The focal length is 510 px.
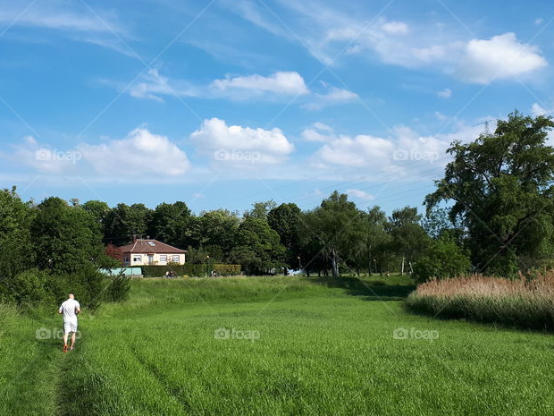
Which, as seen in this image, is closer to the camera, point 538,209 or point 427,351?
point 427,351

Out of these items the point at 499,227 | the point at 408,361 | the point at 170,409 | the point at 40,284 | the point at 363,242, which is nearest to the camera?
the point at 170,409

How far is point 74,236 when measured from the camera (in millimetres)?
34813

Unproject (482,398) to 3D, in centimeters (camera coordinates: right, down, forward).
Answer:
(281, 263, 734)

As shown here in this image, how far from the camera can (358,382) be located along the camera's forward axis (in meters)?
8.41

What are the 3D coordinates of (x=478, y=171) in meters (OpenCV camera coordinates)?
(19.62, -3.57, 52.55)

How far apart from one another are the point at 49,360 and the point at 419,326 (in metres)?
14.1

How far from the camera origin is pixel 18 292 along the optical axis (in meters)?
26.3

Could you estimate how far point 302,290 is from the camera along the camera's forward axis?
54.7 meters

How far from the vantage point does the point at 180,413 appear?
6.52 m

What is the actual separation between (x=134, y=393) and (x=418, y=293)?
2572 centimetres

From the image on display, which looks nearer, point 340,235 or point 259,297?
point 259,297

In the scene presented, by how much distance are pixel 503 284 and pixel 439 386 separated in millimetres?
17432

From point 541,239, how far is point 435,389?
43237 mm

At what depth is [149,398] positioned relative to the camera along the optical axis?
23.9 ft

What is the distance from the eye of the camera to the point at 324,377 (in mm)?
8742

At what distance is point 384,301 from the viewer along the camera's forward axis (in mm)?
40160

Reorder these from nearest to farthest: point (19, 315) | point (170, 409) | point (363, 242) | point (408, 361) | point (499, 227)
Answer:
point (170, 409) → point (408, 361) → point (19, 315) → point (499, 227) → point (363, 242)

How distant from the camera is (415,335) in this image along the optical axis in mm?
16324

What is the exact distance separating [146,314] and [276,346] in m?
20.6

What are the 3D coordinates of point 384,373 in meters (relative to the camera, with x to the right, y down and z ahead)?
(1.87, 2.92, 9.19)

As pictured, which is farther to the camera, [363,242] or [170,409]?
[363,242]

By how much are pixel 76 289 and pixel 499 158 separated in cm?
4133
